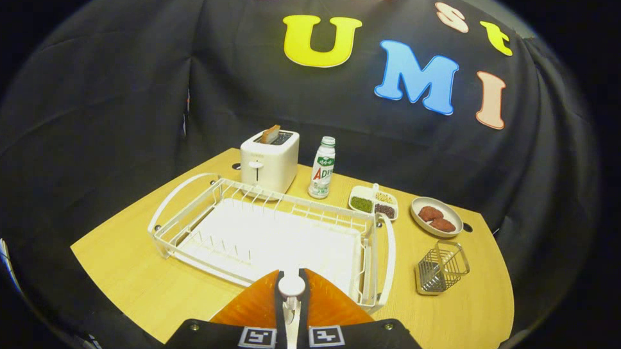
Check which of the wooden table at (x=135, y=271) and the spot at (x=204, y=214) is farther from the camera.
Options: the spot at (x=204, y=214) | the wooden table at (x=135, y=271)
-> the spot at (x=204, y=214)
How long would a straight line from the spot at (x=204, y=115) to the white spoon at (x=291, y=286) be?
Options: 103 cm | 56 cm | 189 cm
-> 103 cm
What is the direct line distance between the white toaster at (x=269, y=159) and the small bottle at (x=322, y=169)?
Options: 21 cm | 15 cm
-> 15 cm
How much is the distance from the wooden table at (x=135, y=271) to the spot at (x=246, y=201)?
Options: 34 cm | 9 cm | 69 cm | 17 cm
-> 34 cm
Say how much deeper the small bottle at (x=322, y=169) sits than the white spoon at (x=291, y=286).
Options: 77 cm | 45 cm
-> 45 cm
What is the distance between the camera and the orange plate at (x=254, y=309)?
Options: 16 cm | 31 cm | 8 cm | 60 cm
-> 8 cm
